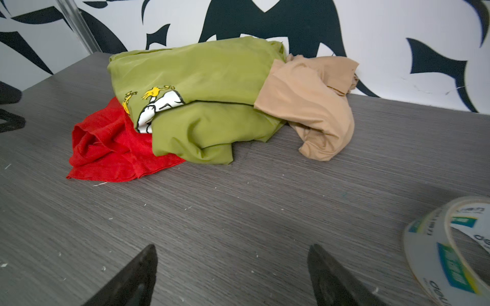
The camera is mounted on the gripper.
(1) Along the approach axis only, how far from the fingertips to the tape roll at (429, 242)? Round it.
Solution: 4 cm
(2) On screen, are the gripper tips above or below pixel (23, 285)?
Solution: above
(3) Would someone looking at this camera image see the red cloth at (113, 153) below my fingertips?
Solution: no
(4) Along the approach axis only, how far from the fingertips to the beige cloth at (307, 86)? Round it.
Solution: 20 cm
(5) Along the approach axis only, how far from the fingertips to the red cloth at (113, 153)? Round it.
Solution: 19 cm
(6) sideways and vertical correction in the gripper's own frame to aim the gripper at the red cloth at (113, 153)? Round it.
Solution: left by 19 cm; down by 4 cm
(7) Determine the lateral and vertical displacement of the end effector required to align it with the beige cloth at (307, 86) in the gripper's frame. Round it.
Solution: right by 11 cm; up by 6 cm
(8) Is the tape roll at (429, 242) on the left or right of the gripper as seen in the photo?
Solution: right
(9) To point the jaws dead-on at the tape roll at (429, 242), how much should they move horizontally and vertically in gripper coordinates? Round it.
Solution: right by 17 cm; down by 4 cm
